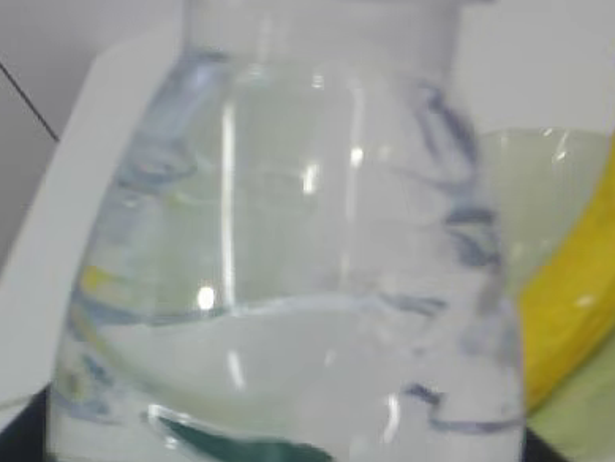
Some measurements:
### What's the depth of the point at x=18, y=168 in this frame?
Roughly 107.0 centimetres

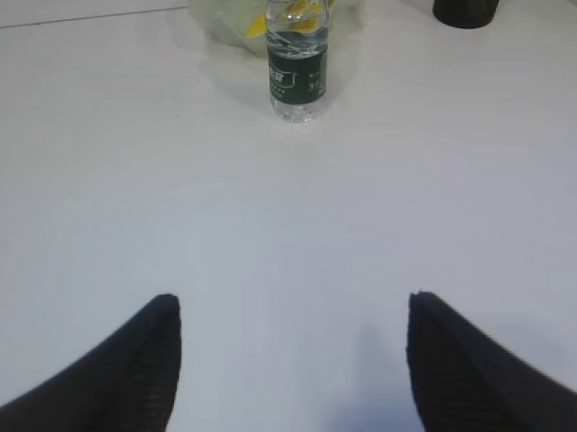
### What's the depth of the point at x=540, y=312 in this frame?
Roughly 36.7 centimetres

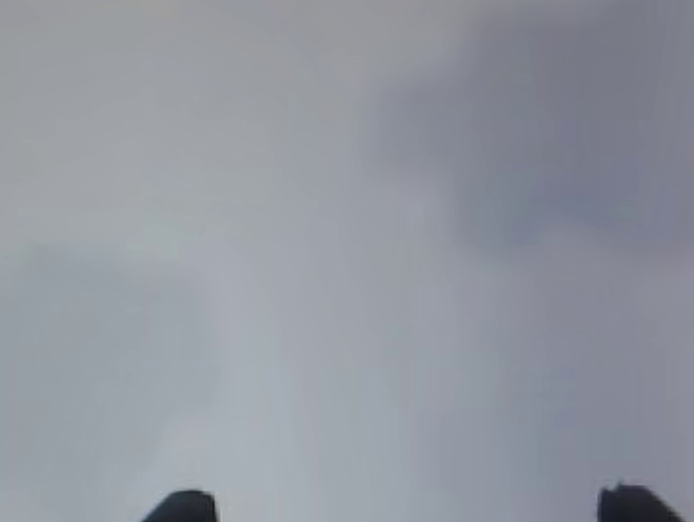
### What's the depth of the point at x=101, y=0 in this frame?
Roughly 27.9 centimetres

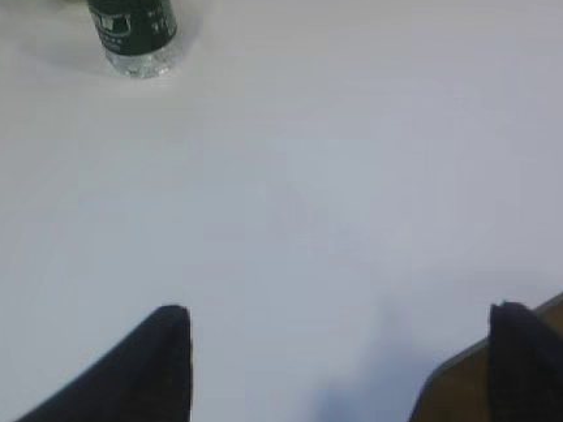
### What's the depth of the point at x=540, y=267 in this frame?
Roughly 40.2 centimetres

